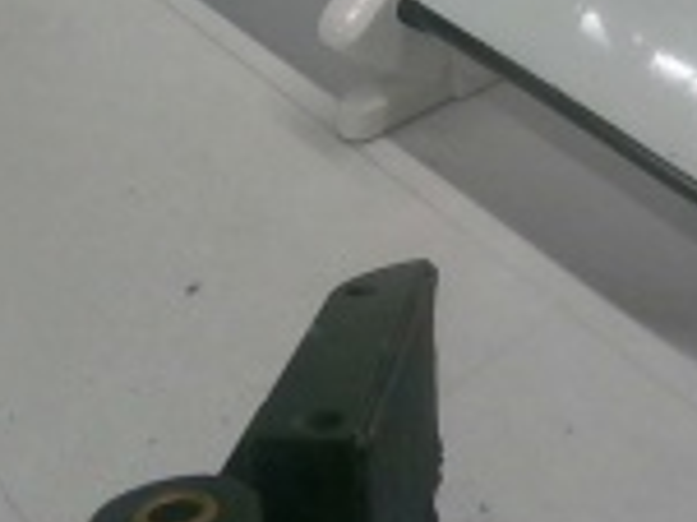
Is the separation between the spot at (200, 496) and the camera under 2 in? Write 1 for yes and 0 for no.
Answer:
0
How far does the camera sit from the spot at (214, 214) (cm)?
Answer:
roughly 21.3 cm
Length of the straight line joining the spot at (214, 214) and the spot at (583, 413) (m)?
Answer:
roughly 0.087 m
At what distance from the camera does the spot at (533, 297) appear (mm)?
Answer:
roughly 188 mm
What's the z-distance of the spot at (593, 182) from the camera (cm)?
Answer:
roughly 20.9 cm
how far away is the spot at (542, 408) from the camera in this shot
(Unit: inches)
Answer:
roughly 6.7 in
